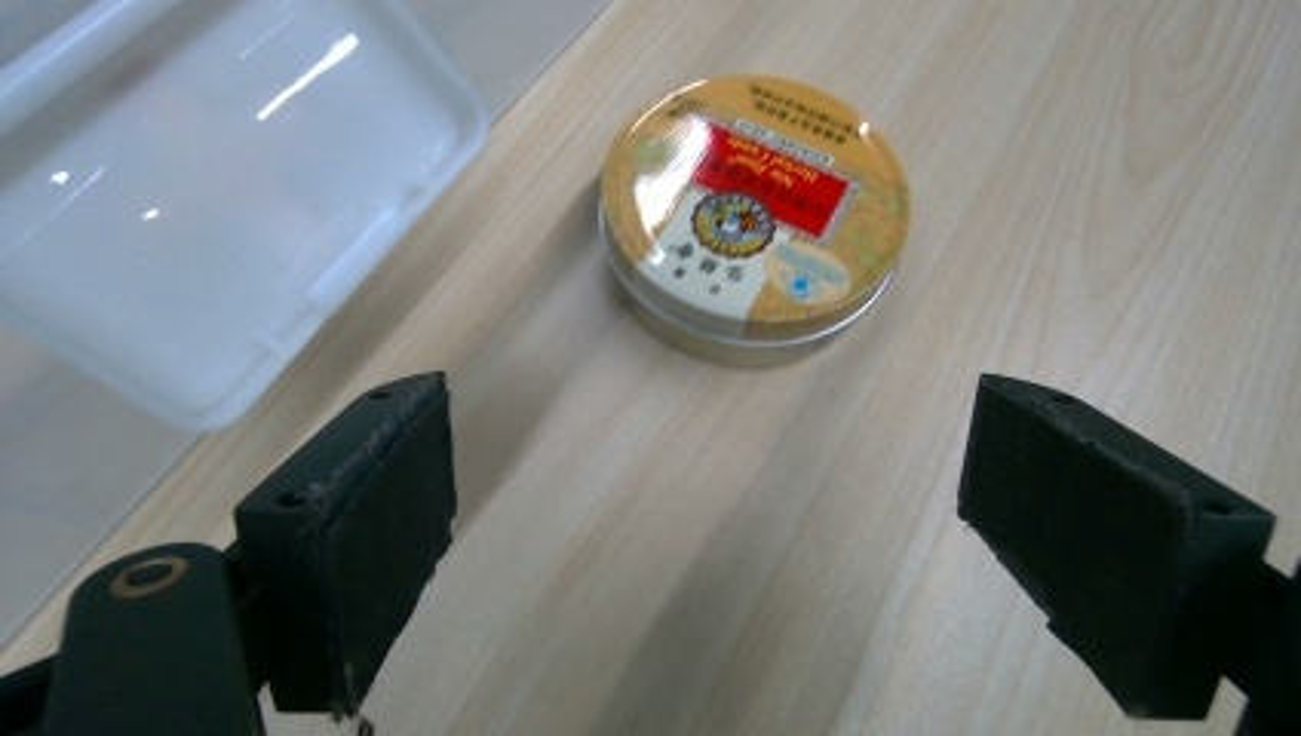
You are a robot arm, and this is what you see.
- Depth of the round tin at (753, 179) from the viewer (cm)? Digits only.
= 15.2
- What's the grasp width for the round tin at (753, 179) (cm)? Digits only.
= 6.8
